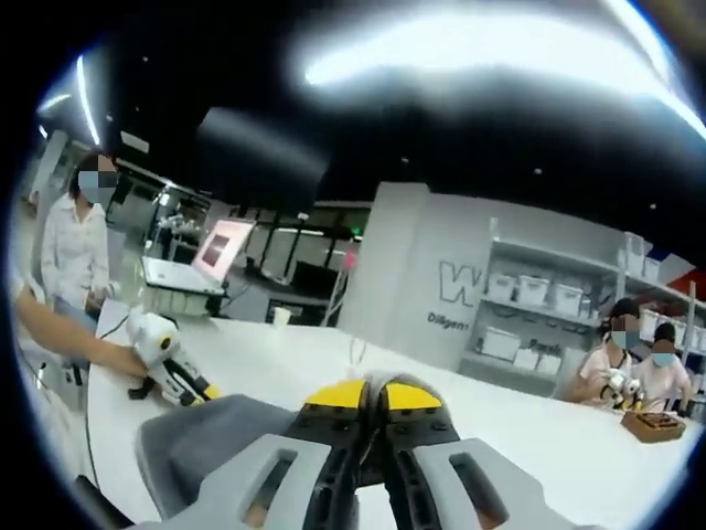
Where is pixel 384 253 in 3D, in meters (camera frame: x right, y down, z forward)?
(0.236, -0.262, 2.896)

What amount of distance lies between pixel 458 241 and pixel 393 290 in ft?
3.291

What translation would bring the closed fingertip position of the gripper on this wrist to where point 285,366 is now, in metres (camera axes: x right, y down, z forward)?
(-0.235, 0.199, 0.463)

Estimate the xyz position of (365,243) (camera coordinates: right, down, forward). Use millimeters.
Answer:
(4, -402, 3014)

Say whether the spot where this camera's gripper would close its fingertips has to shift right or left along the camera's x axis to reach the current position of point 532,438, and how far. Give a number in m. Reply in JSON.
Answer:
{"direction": "right", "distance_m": 0.433}

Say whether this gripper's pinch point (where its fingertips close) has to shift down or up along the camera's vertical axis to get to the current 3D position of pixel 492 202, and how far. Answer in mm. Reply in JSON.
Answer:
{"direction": "up", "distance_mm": 961}

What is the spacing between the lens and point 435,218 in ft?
9.344

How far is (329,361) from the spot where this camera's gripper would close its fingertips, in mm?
681

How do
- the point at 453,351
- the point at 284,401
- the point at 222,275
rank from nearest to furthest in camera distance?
the point at 284,401 < the point at 222,275 < the point at 453,351

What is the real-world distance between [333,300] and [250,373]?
2459mm

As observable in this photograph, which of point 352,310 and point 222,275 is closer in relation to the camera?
point 222,275

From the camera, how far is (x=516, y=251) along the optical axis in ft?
6.460

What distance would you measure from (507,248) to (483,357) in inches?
42.97

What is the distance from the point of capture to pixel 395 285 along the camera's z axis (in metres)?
2.760

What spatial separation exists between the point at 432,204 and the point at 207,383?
304.8cm

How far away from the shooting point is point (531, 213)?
225.9 centimetres

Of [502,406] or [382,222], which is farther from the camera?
[382,222]

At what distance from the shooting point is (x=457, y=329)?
8.187 feet

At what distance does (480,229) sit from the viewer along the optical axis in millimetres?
2578

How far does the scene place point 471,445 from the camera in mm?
49

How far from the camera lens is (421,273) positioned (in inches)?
109.85

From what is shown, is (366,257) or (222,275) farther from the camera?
(366,257)

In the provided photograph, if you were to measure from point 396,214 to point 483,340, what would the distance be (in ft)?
6.075

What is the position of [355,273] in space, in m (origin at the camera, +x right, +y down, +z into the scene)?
(-0.122, -0.016, 2.973)

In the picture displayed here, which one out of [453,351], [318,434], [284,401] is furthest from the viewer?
[453,351]

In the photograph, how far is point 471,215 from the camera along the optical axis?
2.649 metres

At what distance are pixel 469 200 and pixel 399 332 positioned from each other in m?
1.895
